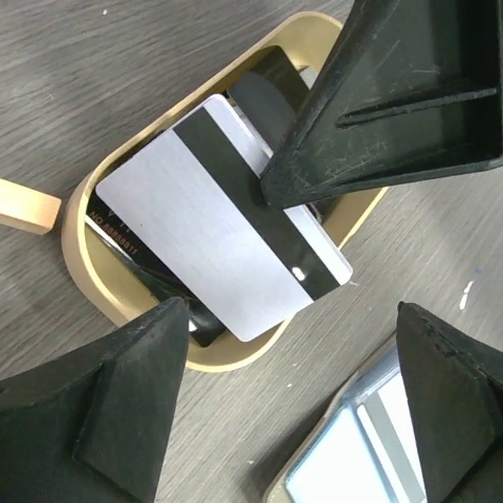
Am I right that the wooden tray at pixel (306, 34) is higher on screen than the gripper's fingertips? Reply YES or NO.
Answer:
YES.
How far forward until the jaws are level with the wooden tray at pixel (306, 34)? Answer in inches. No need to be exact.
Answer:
6in from the fingertips.
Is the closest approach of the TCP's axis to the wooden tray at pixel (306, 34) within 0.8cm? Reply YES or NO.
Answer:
NO.
